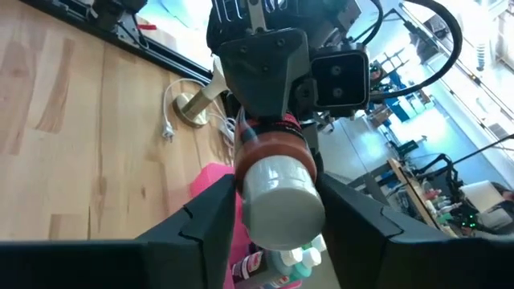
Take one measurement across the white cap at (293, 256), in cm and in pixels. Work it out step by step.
True size ≈ 3.3 cm
Edge pixels: (281, 259), (302, 255)
Apparent size = √((302 − 281)² + (259 − 255)²) = 21 px
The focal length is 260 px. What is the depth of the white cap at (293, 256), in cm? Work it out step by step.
Depth = focal length × true size / apparent size = 260 × 3.3 / 21 = 40.9 cm
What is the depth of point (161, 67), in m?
0.686
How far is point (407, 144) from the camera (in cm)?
485.6
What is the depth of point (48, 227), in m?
0.326
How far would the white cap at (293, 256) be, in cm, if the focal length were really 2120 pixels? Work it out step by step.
Depth = focal length × true size / apparent size = 2120 × 3.3 / 21 = 333.1 cm
